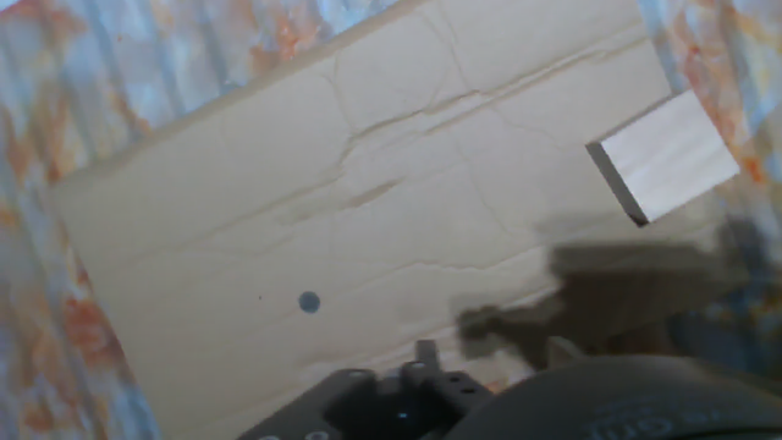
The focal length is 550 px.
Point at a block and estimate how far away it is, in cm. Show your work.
Location: (664, 159)
Edge pixels: (638, 116), (688, 200)
Size in the image = √((688 − 638)² + (200 − 116)²) = 98 px
Actual size ≈ 6.0 cm
Distance from the camera = focal length × actual size / size in the image = 550 × 6.0 / 98 = 33.7 cm
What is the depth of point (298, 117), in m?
0.432
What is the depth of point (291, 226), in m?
0.445
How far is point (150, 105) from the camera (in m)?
0.459
